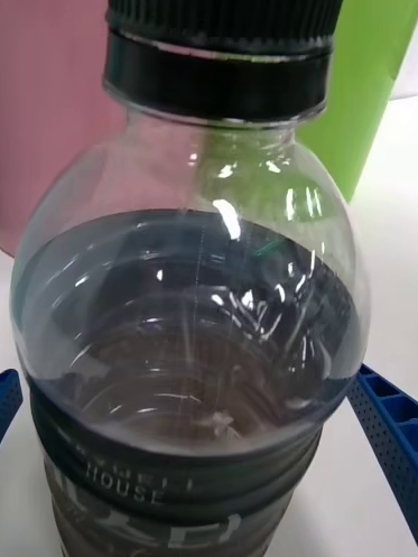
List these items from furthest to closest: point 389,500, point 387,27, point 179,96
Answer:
1. point 387,27
2. point 389,500
3. point 179,96

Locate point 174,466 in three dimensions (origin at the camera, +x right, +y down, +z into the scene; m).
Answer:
(-0.006, 0.032, 0.076)

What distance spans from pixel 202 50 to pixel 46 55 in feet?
0.51

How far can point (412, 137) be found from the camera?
53.0cm

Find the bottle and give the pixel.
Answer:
(191, 343)

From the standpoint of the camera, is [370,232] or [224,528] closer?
[224,528]

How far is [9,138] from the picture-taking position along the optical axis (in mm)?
219

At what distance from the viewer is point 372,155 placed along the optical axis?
472mm

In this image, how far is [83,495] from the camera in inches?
3.50

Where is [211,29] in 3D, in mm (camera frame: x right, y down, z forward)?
(0, -39, 66)

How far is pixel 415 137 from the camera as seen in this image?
0.53m

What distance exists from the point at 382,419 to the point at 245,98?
9.5 cm

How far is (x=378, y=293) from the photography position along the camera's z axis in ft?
0.96

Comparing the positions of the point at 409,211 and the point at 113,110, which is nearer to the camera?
the point at 113,110

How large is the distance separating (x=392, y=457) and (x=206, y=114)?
9.9cm

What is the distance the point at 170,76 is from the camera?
0.07m

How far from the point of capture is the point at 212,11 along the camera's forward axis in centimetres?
6.4

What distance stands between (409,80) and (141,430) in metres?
0.71
